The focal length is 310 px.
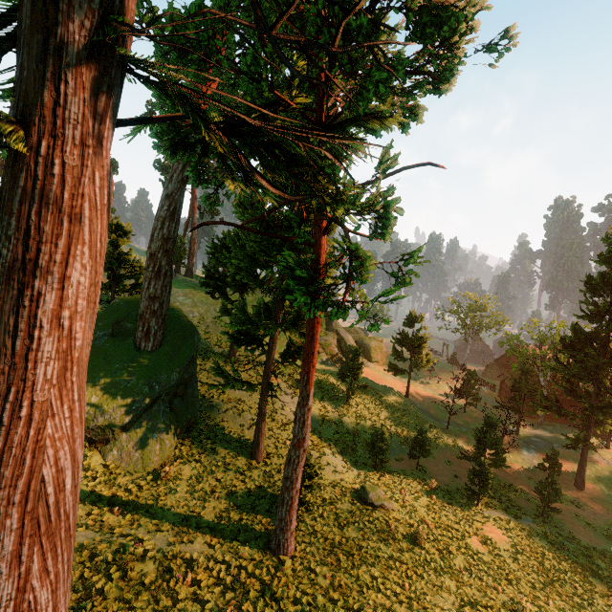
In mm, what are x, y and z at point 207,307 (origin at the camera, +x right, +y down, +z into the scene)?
(-12857, 186, 39750)

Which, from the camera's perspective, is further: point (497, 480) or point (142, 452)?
point (497, 480)

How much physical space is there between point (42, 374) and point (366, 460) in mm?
25884

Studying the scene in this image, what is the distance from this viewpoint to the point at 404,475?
2436 cm

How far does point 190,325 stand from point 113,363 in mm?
5511

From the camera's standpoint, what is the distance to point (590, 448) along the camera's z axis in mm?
29234

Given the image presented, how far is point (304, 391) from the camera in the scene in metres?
12.1

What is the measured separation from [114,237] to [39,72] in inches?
757

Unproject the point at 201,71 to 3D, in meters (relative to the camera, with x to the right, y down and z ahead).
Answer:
(-2.78, -6.24, 8.13)

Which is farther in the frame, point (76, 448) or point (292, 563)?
point (292, 563)

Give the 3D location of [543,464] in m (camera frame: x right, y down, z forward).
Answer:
(22.92, 15.27, 29.52)

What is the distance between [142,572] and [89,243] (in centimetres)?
1067

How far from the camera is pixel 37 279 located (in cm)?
421

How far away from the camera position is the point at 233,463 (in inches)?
687

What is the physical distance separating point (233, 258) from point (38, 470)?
12.5 meters

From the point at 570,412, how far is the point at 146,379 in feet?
123

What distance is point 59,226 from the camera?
429 centimetres

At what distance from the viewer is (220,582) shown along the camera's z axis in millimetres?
9977

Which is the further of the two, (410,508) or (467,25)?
(410,508)

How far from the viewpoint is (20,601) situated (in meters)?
4.37

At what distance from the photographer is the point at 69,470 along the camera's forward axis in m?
4.82

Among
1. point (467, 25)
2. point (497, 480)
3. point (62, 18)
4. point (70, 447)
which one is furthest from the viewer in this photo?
point (497, 480)

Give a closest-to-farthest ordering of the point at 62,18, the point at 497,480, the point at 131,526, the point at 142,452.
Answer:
1. the point at 62,18
2. the point at 131,526
3. the point at 142,452
4. the point at 497,480
